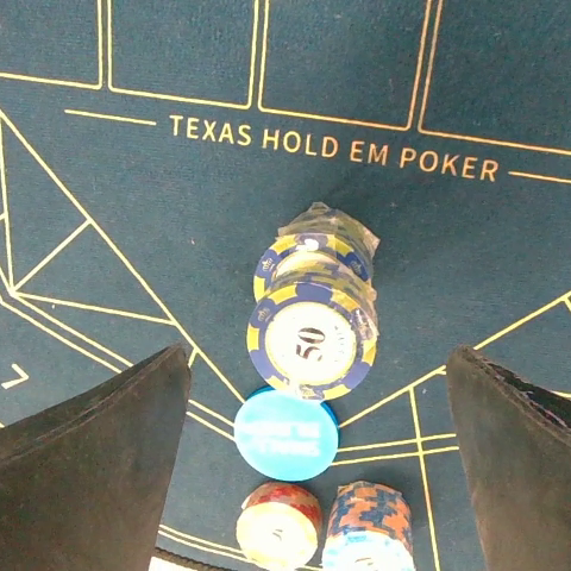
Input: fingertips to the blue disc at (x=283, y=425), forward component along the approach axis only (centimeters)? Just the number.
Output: 2.4
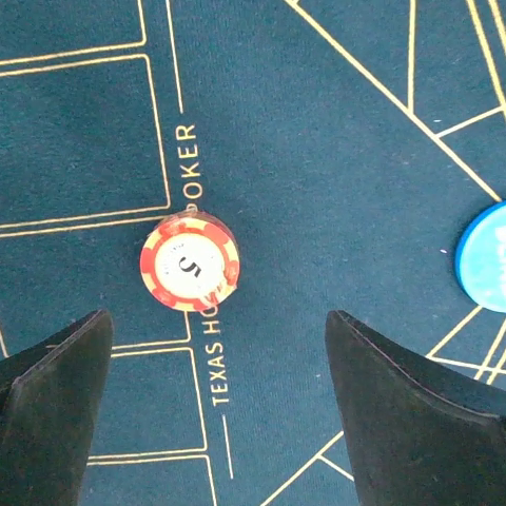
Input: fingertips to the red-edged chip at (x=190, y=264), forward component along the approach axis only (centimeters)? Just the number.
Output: 3.4
